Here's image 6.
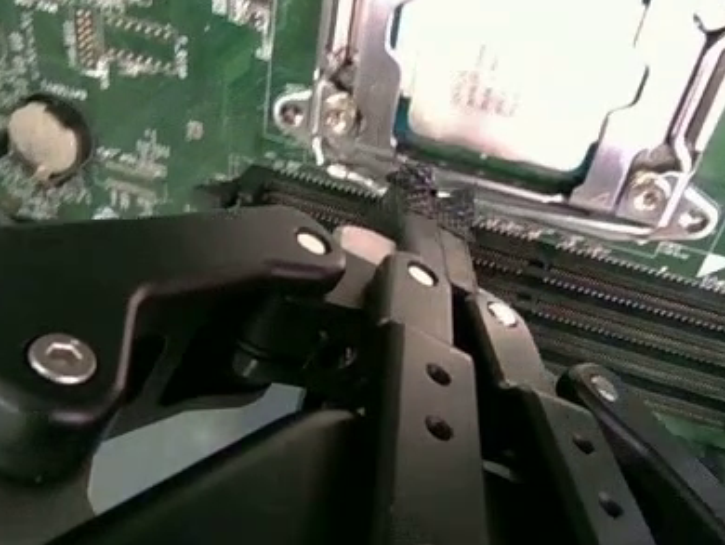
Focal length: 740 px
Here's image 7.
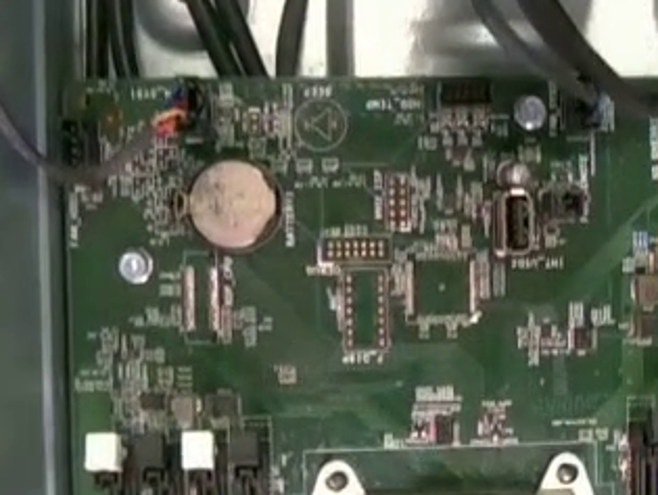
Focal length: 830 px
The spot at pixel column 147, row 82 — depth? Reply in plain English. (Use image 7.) That's 20.3 centimeters.
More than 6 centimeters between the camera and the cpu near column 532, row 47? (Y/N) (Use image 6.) Y
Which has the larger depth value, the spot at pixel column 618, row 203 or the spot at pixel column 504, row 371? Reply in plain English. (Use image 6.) The spot at pixel column 618, row 203, I'd say.
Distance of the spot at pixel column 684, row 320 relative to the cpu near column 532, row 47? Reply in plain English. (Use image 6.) approx 7.7 centimeters
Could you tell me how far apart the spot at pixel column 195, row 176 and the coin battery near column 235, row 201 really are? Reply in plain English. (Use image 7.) It's about 1.1 centimeters.
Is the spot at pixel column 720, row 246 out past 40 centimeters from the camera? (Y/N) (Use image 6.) N
